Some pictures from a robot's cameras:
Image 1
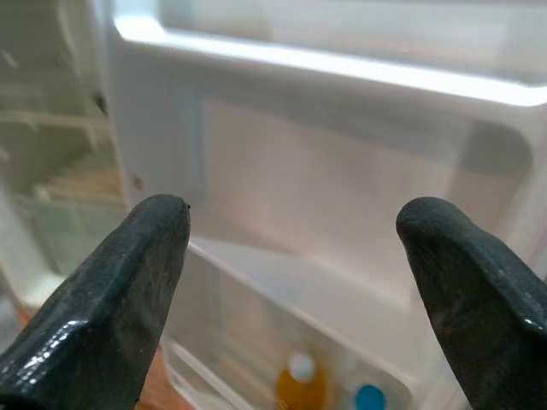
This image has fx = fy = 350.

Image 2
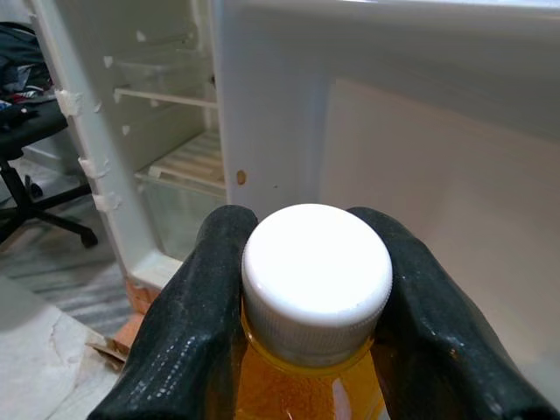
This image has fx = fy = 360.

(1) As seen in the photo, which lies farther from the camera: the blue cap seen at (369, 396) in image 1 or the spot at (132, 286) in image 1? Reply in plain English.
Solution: Checking the blue cap seen at (369, 396) in image 1 against the spot at (132, 286) in image 1, the farther from the camera turns out to be the blue cap seen at (369, 396) in image 1.
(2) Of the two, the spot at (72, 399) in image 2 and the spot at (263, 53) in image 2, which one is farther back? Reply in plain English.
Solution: For the spot at (72, 399) in image 2 versus the spot at (263, 53) in image 2, the deeper object is the spot at (72, 399) in image 2.
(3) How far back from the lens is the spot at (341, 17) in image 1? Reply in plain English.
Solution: From the lens, the spot at (341, 17) in image 1 is about 0.232 metres away.
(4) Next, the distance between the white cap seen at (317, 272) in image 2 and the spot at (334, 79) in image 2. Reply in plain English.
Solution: Straight-line distance, the white cap seen at (317, 272) in image 2 to the spot at (334, 79) in image 2: 0.238 metres.
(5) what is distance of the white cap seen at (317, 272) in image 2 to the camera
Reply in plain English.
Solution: The white cap seen at (317, 272) in image 2 sits 0.063 metres from the camera.
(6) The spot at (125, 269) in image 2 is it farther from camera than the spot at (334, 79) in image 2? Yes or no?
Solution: yes
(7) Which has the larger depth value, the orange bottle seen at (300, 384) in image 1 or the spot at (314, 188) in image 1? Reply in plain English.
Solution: Depth comparison of the orange bottle seen at (300, 384) in image 1 and the spot at (314, 188) in image 1: the farther is the orange bottle seen at (300, 384) in image 1.
